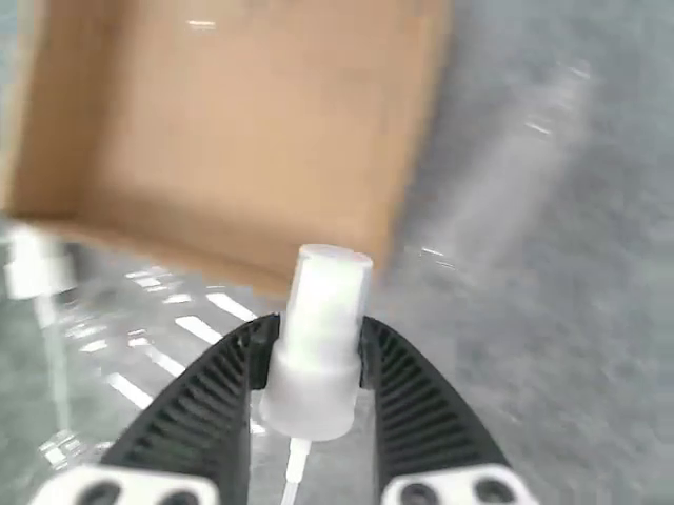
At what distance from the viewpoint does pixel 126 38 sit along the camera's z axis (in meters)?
0.246

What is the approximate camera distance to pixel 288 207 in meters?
0.247

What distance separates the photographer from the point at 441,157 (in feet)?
0.795

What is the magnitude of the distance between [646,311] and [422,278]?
0.117 m

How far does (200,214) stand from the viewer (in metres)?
0.249

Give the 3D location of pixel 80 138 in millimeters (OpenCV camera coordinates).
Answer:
(-137, -60, 247)

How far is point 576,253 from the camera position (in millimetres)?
245

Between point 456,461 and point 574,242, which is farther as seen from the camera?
point 574,242

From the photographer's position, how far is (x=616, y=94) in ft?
0.790

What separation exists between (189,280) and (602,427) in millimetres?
231

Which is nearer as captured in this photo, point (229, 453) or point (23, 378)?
point (229, 453)

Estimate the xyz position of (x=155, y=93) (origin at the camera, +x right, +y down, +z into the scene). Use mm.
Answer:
(-99, -83, 247)

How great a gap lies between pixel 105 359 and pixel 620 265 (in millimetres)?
272

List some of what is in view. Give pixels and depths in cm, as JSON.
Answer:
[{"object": "box floor", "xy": [243, 126], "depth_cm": 24.6}]

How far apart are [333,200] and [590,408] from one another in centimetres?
17.3

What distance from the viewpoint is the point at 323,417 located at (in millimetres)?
124

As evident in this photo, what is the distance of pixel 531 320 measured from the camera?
24.7cm
